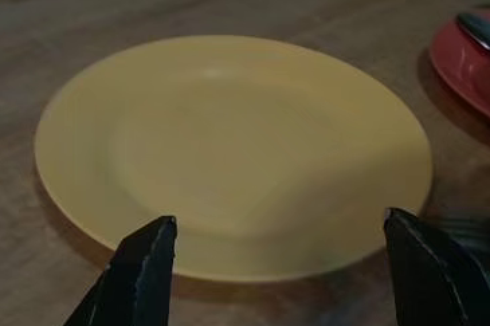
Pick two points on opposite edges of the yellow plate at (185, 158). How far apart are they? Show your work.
True span ≈ 20.5 cm
Edges: (36, 158), (430, 158)
Span in pixels = 430 - 36 = 394 px
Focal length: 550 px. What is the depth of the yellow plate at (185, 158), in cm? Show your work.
Depth = focal length · true span / span in pixels = 550 · 20.5 / 394 = 28.6 cm
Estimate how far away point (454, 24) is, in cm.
42.7
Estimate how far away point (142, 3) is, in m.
0.461
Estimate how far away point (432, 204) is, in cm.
29.1
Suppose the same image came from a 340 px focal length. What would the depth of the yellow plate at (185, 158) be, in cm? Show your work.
Depth = focal length · true span / span in pixels = 340 · 20.5 / 394 = 17.7 cm
